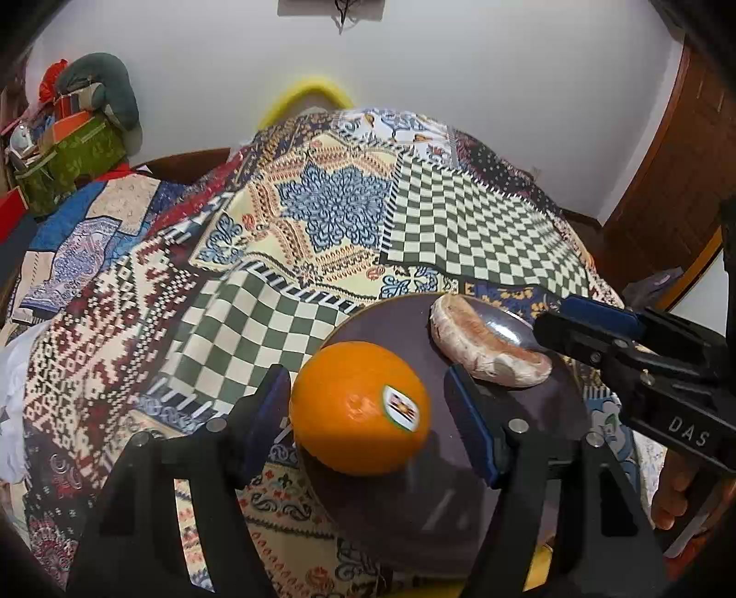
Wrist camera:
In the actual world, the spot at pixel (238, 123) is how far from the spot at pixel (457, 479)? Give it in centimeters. That's roughly 139.6 cm.
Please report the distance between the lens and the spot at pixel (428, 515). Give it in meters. 0.114 m or so.
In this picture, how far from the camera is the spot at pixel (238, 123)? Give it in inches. Roughly 39.4 in from the viewpoint.
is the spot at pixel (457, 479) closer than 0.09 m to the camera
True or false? false
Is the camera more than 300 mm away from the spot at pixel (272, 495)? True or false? false
